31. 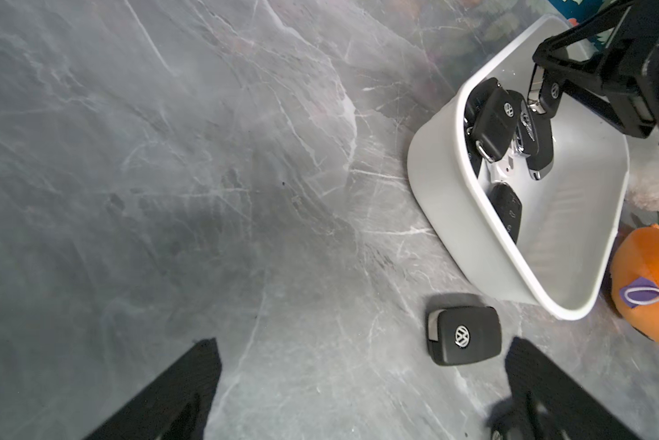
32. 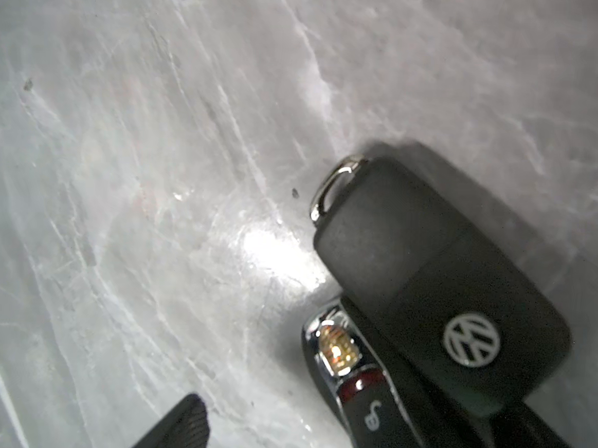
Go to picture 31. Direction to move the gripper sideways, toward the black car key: right.
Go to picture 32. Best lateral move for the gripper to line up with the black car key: right.
